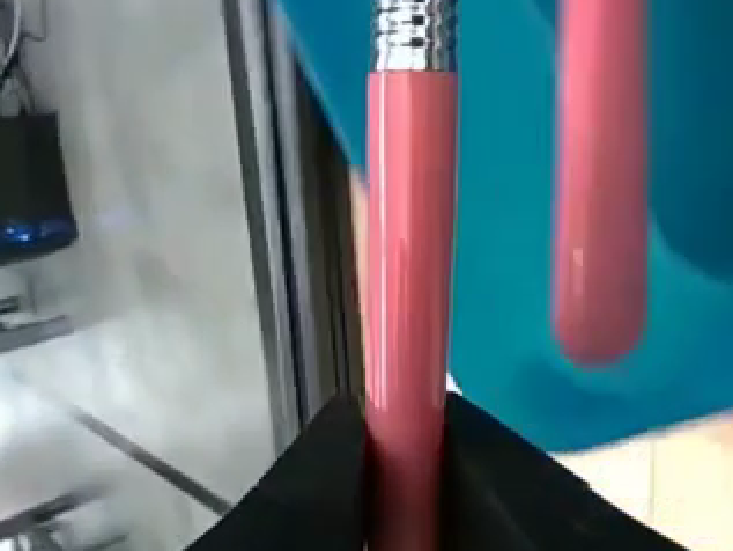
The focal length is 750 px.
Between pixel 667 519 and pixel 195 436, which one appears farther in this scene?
pixel 195 436

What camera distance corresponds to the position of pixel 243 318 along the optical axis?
193.4cm

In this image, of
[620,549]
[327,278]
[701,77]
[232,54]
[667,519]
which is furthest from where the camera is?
[232,54]

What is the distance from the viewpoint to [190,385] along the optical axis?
2251mm

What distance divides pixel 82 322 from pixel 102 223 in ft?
1.786

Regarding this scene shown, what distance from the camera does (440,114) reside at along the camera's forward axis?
0.079 metres

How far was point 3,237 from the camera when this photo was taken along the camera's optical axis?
246.3 centimetres

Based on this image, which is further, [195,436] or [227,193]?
[195,436]

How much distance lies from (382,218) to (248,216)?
175.3cm

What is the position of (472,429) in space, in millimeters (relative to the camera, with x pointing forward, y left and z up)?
(91, -13, -19)

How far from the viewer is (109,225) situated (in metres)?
2.406

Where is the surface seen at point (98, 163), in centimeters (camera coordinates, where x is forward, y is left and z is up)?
(237.1, 86.8, 36.1)

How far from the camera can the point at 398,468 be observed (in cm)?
8.6

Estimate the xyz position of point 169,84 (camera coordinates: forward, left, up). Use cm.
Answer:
(193.8, 51.7, 49.8)

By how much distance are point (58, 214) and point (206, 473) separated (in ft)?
3.457

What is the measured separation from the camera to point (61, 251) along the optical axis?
2.611 meters

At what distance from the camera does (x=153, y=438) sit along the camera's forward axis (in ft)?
8.397

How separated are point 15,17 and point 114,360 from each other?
125.5 centimetres

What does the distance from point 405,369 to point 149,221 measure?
2227 millimetres

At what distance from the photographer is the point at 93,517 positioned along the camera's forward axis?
3268 mm

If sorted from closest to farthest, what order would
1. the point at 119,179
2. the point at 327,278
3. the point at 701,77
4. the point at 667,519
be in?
the point at 701,77, the point at 667,519, the point at 327,278, the point at 119,179

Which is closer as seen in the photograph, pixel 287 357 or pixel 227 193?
pixel 287 357

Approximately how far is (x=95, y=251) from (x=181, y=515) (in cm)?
96.4
